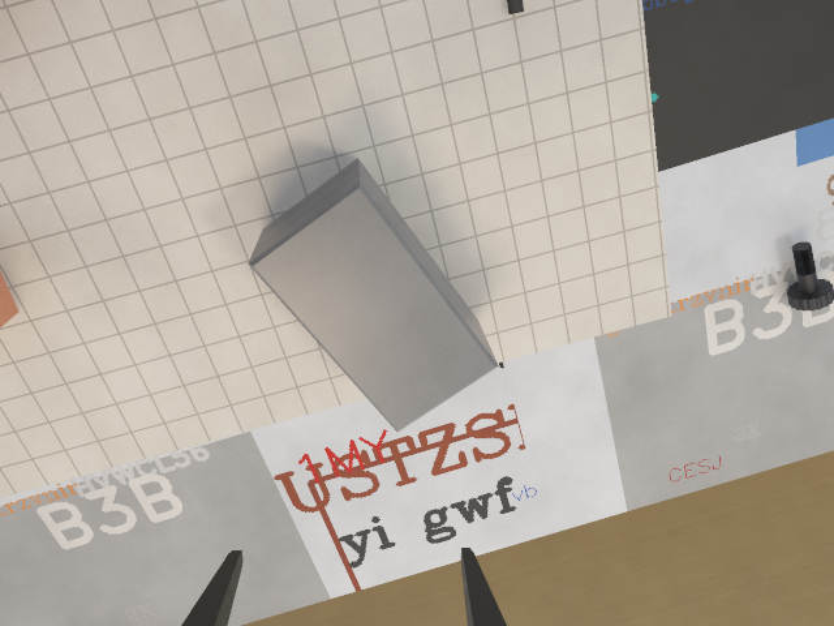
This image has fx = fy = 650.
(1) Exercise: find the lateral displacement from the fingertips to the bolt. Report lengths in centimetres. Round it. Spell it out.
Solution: Right twenty centimetres.
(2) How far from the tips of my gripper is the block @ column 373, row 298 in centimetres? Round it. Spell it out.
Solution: Eleven centimetres.
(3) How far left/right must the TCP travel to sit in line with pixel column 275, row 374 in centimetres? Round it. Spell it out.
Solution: Left five centimetres.
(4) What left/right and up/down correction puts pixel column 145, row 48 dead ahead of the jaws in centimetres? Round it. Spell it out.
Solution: Left eight centimetres, up eleven centimetres.
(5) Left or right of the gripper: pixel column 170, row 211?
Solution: Left.
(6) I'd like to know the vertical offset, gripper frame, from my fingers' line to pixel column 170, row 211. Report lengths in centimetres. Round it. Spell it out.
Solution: Up four centimetres.
